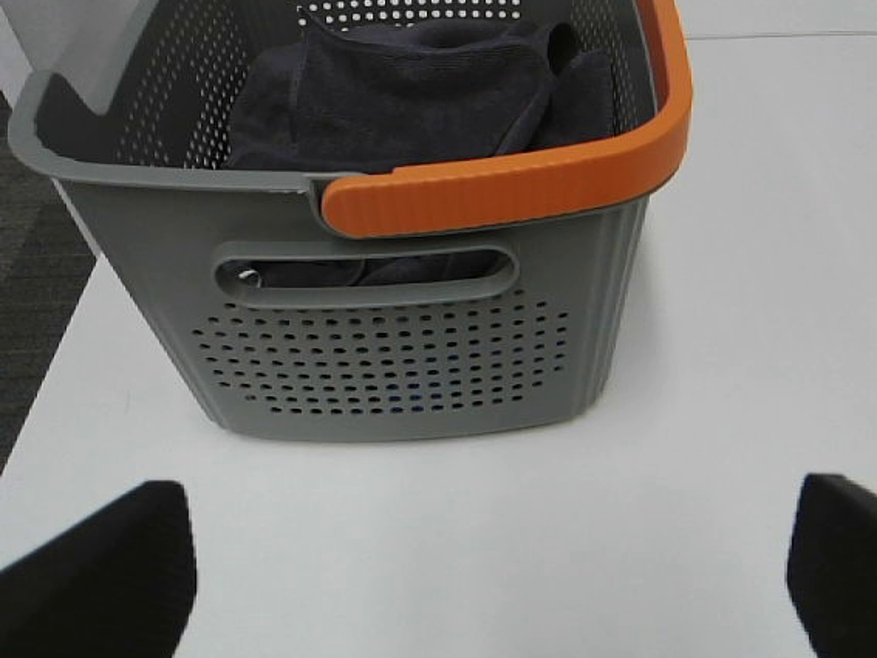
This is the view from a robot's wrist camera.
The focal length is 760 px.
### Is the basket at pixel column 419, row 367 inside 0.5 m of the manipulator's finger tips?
yes

